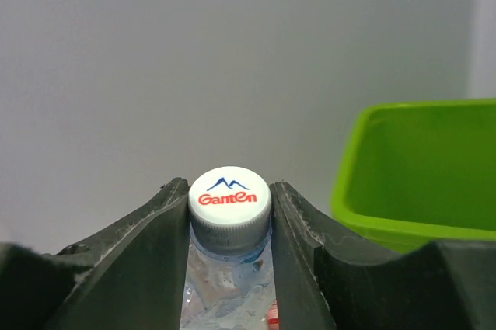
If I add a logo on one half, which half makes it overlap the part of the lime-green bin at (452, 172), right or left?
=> right
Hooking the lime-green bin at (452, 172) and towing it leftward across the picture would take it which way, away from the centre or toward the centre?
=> toward the centre
